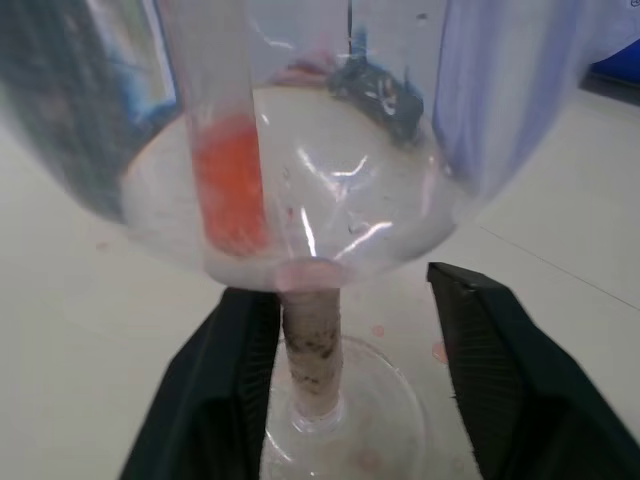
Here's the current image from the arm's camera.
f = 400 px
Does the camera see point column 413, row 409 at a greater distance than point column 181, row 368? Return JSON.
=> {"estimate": true}
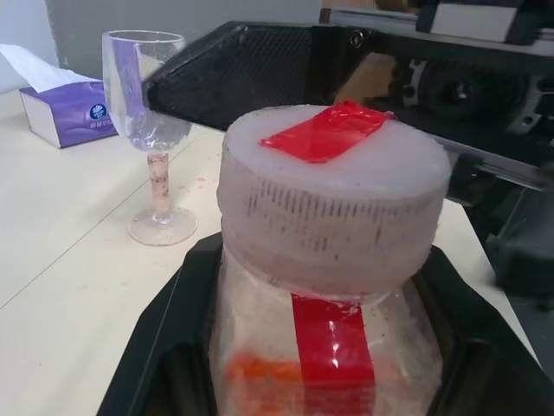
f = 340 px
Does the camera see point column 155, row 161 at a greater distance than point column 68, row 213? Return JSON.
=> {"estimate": false}
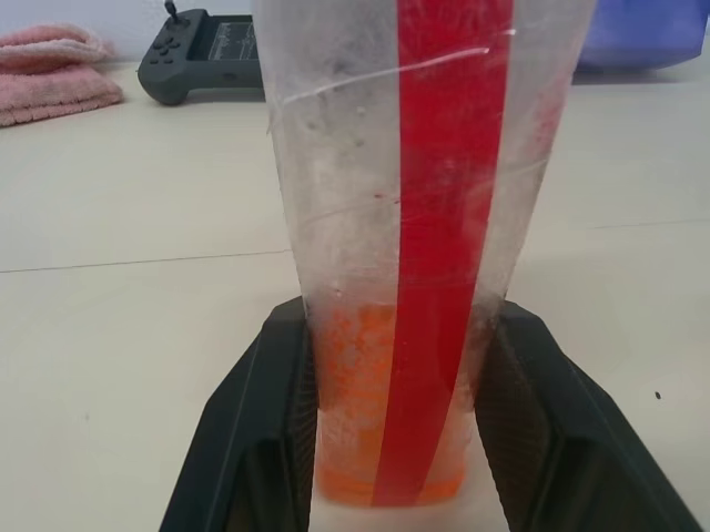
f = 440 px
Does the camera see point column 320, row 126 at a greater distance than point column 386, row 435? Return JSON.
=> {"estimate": false}
